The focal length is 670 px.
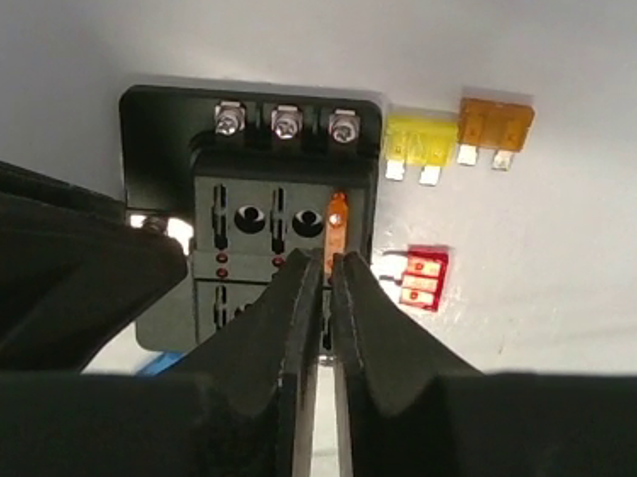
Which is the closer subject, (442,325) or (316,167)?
(316,167)

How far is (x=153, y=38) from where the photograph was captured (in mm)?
172

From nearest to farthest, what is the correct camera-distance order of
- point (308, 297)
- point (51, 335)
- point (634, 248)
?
point (308, 297)
point (51, 335)
point (634, 248)

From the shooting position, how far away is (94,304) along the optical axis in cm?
15.7

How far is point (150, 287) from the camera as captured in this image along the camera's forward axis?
0.573ft

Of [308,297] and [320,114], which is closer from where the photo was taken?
[308,297]

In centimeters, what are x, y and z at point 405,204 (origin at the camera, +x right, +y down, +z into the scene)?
(2.5, -1.0, 19.1)

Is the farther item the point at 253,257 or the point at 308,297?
the point at 253,257

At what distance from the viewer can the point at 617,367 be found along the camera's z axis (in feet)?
0.70

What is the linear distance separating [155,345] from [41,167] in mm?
65

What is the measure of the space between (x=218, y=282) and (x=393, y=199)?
5.5 centimetres

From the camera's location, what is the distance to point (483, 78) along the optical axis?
0.559 ft

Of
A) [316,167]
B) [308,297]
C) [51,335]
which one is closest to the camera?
[308,297]

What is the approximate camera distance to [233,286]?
0.19 metres

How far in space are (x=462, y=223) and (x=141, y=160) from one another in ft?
0.30

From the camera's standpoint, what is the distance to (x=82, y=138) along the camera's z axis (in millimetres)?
188

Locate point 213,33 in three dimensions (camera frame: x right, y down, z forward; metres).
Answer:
(-0.027, -0.053, 0.170)

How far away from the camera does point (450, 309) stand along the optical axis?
20.7cm

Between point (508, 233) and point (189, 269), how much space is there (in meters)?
0.09

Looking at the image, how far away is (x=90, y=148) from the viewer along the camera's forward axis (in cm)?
18.9

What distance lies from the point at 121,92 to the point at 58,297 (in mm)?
63

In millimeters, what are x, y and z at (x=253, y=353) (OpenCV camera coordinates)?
(-8, 15, 88)

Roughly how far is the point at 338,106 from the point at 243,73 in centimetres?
2.7
